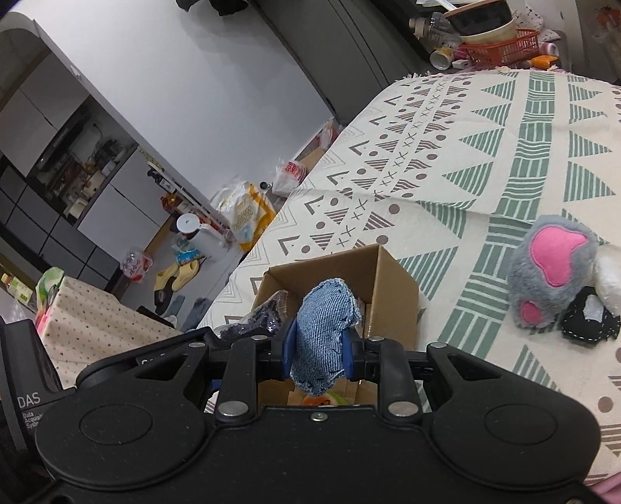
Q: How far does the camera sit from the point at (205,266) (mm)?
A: Approximately 1560 mm.
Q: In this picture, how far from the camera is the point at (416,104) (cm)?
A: It's roughly 51.8 cm from the lens.
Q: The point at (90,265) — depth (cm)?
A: Estimated at 225.6 cm.
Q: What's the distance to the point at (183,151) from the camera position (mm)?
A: It's about 1187 mm away.
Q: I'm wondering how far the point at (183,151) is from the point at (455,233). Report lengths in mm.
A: About 1267 mm apart.
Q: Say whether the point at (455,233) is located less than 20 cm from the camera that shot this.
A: no
